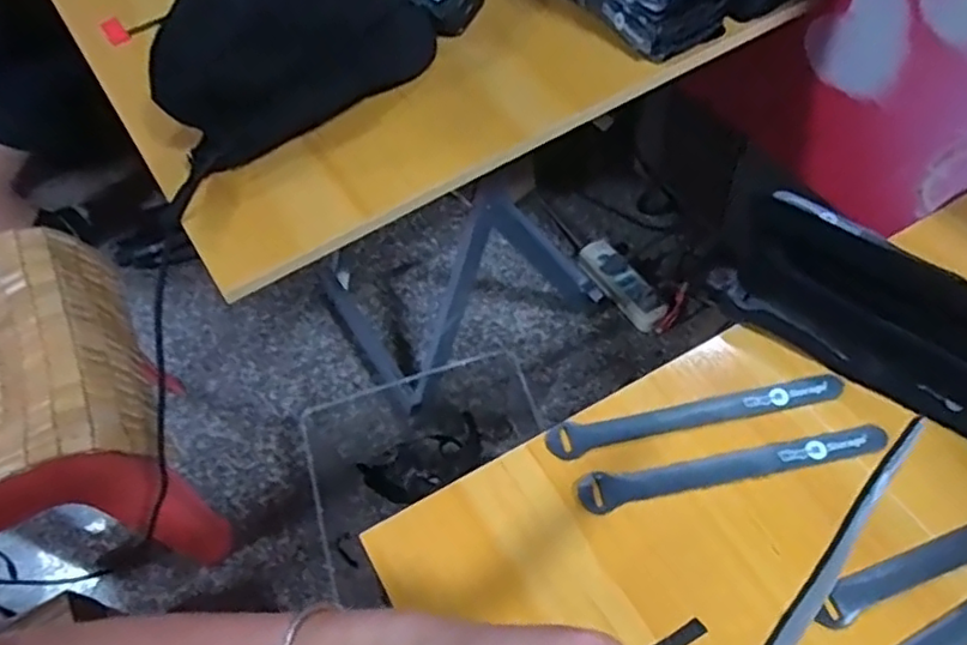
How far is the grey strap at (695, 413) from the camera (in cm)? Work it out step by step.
Edge pixels: (548, 446), (838, 378)
Physical size ≈ 19.8 cm
Size in pixels = √((838 − 548)² + (446 − 378)²) = 298 px
Focal length ≈ 700 px
Distance from the camera = focal length × physical size ÷ size in pixels = 700 × 19.8 ÷ 298 = 46.5 cm
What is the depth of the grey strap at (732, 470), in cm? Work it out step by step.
Edge pixels: (577, 497), (888, 442)
Physical size ≈ 20.1 cm
Size in pixels = √((888 − 577)² + (497 − 442)²) = 316 px
Distance from the camera = focal length × physical size ÷ size in pixels = 700 × 20.1 ÷ 316 = 44.5 cm
